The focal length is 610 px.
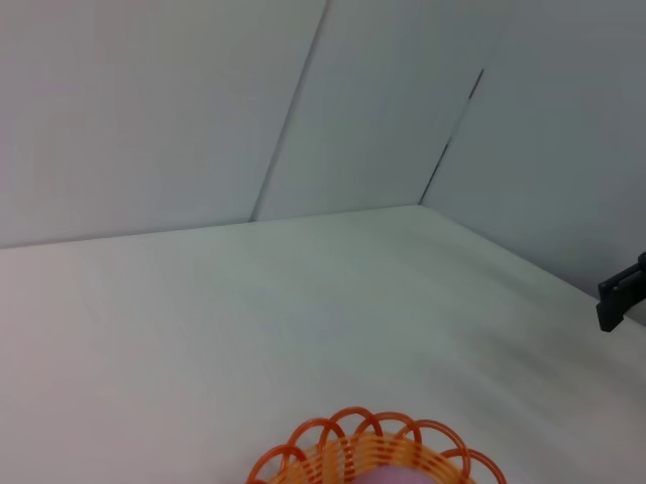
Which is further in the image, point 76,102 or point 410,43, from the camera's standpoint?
point 410,43

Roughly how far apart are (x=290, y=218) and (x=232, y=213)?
0.313 feet

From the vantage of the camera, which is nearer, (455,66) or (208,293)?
(208,293)

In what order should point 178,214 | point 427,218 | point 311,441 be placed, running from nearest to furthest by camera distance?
point 311,441
point 178,214
point 427,218

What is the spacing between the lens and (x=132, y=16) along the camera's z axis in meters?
0.415

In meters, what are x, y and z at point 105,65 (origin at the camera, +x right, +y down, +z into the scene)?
(-0.142, -0.122, 0.419)

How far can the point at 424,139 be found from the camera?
2.758ft

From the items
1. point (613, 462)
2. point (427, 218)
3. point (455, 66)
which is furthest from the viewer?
point (427, 218)

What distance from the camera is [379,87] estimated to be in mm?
684

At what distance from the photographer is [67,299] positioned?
406 millimetres

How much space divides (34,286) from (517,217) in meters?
0.667

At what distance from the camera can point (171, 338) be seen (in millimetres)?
408

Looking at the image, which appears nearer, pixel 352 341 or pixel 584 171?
pixel 352 341

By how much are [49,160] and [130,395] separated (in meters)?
0.182

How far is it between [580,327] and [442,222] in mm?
261

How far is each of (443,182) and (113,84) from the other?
59.8cm

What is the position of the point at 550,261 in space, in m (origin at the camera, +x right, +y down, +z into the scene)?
(0.325, 0.023, 0.859)

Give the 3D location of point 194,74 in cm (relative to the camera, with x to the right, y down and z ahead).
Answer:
(-9.4, -13.3, 47.9)

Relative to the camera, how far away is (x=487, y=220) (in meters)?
0.901

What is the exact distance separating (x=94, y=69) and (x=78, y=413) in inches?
8.94

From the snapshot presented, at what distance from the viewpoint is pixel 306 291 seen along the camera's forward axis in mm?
539

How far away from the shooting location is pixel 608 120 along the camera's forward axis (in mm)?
787

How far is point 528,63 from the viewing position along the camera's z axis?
833 millimetres
